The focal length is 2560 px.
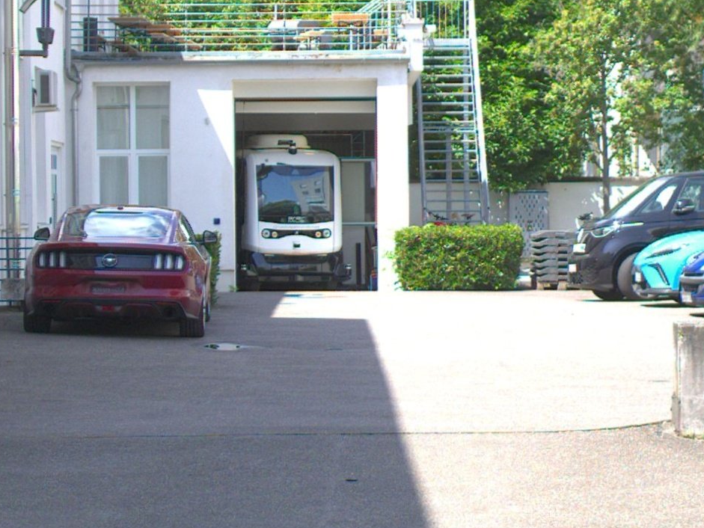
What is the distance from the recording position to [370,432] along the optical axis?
14990 mm

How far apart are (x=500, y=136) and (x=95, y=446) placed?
39650 mm

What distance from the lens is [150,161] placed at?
43.7m

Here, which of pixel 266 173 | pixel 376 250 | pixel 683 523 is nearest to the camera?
pixel 683 523

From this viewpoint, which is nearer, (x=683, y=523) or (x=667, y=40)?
(x=683, y=523)

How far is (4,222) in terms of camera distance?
106 feet

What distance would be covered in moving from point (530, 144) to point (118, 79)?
1297 centimetres

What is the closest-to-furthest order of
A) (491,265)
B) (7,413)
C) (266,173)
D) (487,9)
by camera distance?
(7,413) → (491,265) → (266,173) → (487,9)

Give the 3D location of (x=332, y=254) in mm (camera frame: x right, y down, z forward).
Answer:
(-338, -167, 44816)

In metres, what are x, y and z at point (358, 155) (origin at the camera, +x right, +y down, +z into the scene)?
(0.15, -2.30, 54.54)

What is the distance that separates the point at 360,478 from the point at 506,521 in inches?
67.1

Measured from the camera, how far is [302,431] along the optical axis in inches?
592

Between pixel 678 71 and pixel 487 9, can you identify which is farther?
pixel 487 9

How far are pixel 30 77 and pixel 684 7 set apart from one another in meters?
18.5

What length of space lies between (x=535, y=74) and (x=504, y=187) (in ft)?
8.15

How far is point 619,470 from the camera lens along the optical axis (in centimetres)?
1324

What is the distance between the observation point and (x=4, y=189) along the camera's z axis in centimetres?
3226

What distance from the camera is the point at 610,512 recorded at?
1167cm

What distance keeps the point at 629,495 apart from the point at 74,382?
805cm

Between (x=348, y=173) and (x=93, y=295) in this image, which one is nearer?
(x=93, y=295)

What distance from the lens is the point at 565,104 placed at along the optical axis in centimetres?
5436

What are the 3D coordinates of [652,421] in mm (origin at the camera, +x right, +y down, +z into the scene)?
(1860, 970, 15949)

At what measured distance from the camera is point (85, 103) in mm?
42990
